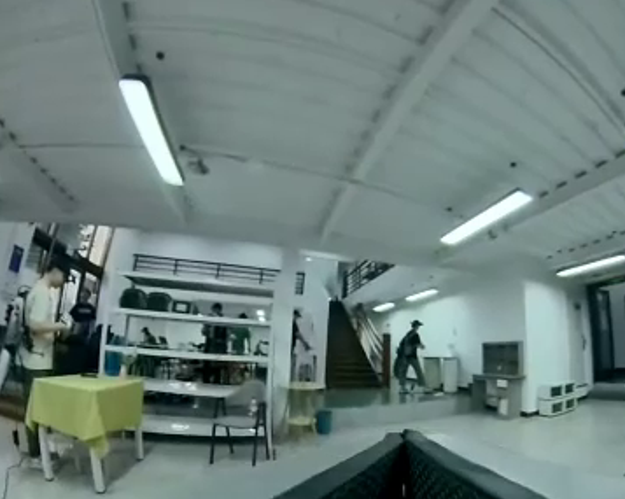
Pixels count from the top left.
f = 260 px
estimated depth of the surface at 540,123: 1520 mm.
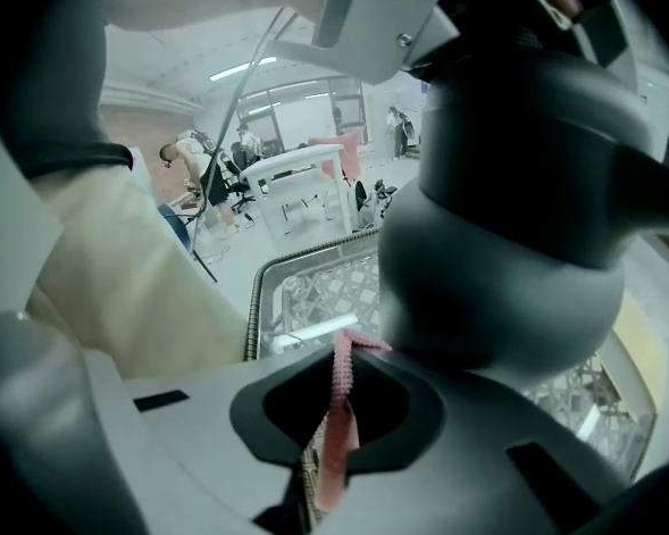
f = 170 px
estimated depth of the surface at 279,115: 3684 mm.
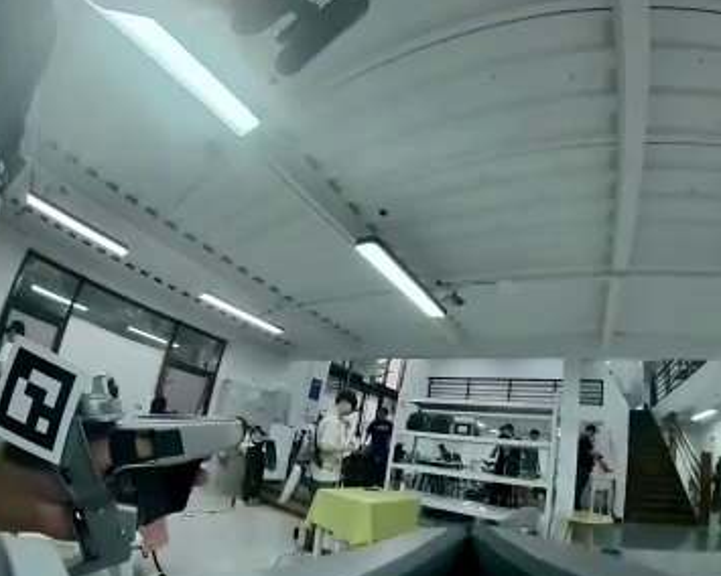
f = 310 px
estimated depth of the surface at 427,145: 1808 mm.
